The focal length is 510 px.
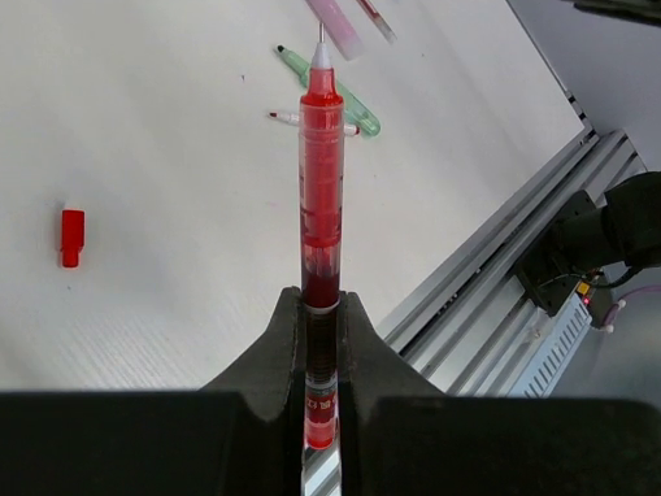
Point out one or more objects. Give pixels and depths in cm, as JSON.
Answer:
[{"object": "pale green pen", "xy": [360, 114], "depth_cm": 46.0}, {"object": "thick pink pen", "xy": [322, 3], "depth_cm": 47.8}, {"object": "loose red cap", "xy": [72, 238], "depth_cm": 29.9}, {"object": "table", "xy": [113, 77], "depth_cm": 35.3}]

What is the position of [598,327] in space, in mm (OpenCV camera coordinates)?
(308, 92, 579)

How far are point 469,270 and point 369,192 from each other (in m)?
0.131

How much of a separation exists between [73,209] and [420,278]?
11.17 inches

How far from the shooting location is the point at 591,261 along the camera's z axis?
1.785 feet

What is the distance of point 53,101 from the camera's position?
0.326m

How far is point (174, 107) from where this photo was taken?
14.64 inches

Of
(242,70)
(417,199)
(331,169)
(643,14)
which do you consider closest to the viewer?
(331,169)

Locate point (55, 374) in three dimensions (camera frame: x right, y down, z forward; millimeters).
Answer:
(-155, 71, 285)

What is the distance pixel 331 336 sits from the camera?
105mm

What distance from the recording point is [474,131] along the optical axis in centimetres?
56.5

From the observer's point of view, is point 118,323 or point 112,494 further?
point 118,323

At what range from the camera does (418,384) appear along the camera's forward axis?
3.25 inches

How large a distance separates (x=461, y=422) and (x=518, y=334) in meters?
0.508

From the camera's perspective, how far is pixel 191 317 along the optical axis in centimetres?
33.5

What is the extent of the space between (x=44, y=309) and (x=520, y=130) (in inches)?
21.44

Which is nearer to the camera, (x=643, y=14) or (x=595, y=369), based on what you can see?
(x=643, y=14)

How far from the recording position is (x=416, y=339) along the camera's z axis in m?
0.437
